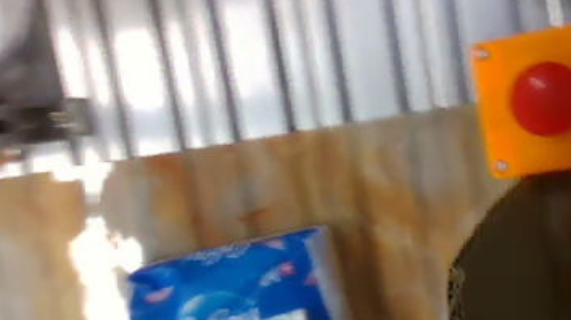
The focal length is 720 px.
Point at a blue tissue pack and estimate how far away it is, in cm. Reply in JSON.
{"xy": [217, 290], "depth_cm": 46.9}
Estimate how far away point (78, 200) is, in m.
0.53
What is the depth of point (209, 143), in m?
0.51
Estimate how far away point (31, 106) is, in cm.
50.0
